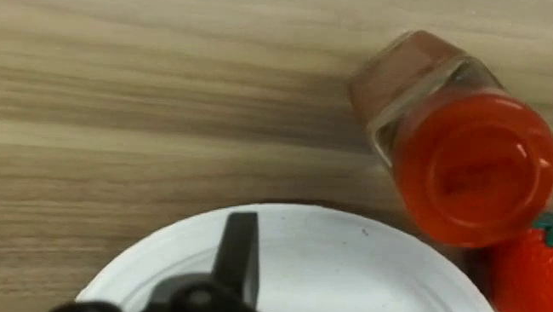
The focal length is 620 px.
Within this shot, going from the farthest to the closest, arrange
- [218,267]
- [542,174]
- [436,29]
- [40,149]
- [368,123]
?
[40,149], [436,29], [368,123], [542,174], [218,267]

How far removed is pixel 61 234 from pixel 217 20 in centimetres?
12.2

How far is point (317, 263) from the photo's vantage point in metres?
0.289

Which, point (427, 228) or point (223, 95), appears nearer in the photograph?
point (427, 228)

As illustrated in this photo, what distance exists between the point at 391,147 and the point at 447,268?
107mm

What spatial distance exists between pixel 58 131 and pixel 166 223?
62 mm

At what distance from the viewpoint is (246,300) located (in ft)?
0.424

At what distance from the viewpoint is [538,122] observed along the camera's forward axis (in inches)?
6.36

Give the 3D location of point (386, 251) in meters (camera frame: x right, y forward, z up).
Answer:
(0.047, 0.266, -0.041)

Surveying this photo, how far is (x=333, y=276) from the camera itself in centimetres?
29.2

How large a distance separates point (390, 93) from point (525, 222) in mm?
61

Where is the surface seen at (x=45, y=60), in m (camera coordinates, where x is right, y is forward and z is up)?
(-0.097, 0.268, 0.040)

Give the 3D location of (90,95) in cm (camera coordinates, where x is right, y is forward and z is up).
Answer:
(-8.0, 27.3, 2.6)

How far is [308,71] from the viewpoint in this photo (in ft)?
0.875

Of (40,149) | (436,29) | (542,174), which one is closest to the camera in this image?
(542,174)

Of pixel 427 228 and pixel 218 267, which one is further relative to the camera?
pixel 427 228

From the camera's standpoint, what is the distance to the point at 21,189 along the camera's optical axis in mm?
286

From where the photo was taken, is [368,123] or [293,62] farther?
[293,62]

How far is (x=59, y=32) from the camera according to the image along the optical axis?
265mm

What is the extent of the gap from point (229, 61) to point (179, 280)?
102mm

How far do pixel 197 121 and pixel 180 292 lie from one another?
0.164 meters

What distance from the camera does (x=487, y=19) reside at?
0.845 ft

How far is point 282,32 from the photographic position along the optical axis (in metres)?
0.262
